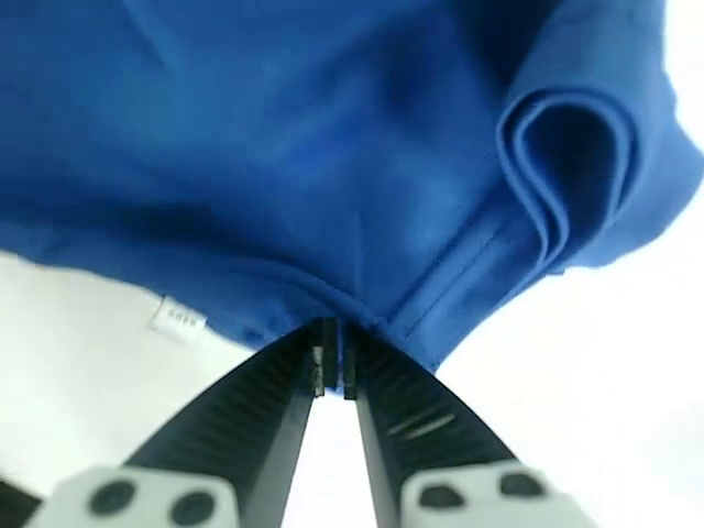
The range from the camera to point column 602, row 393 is 18.5 cm.
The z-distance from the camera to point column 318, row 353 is 12.1 cm.
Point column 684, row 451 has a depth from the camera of 20.0 cm.
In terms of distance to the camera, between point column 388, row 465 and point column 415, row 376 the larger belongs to point column 415, row 376.
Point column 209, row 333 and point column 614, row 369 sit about 14.7 cm from each other.
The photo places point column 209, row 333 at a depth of 18.2 cm.
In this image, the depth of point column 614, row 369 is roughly 17.9 cm.
